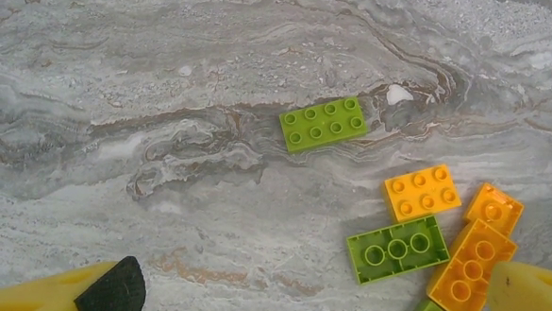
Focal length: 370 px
Is a small rightward camera yaw a good way to centre the orange block located at (x=458, y=285)? yes
Taking error as where the robot ended minus where it should be, in image x increasing rightward: if it should be at the orange block located at (x=458, y=285) but ended at the green brick located at (x=311, y=128), is the error negative or positive? negative
If one person said the orange brick located at (x=492, y=206) is left of the green brick located at (x=311, y=128) and another said the green brick located at (x=311, y=128) is left of the orange brick located at (x=492, y=206), which claim would be right, the second claim or the first claim? the second claim
Pushing the orange brick located at (x=492, y=206) rightward: does that bring it nearer the image centre? no
If you rotated this photo by 180 degrees, would the orange block located at (x=458, y=285) be the higher of the two, compared with the green brick located at (x=311, y=128)? yes
